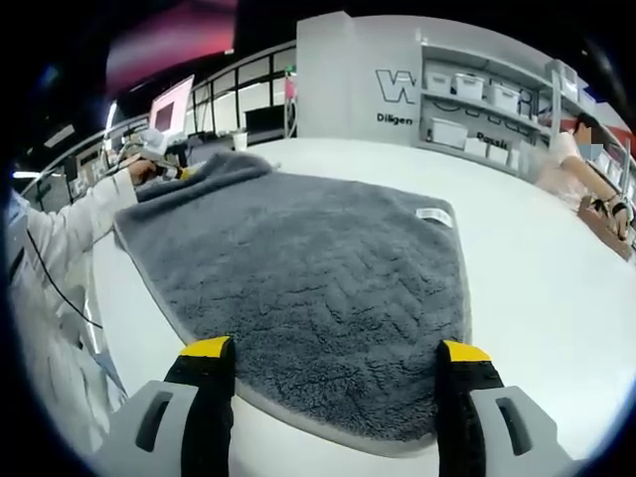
The distance from the camera to the spot at column 273, row 112 is 114.0 inches.
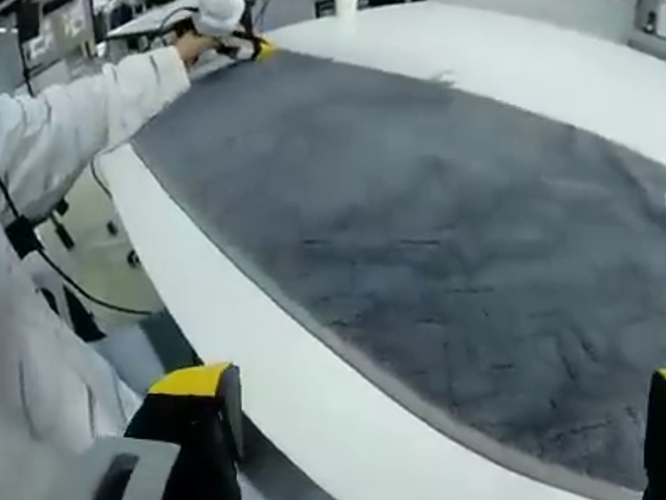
The distance from the camera to the spot at column 134, row 108 is 16.7 inches.
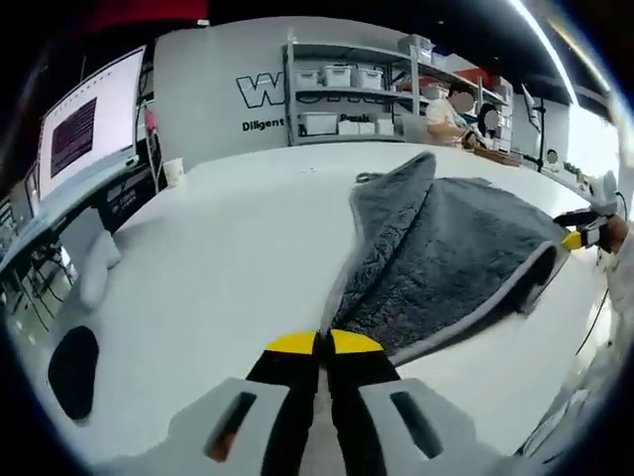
The distance from the camera to the white table at column 218, row 268 is 7.6 inches.
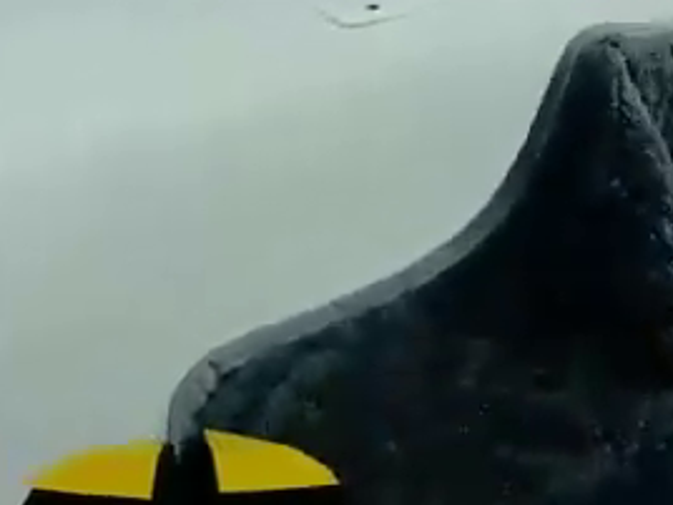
The distance from the camera to the fluffy grey towel at column 571, row 355 is 4.9 inches.
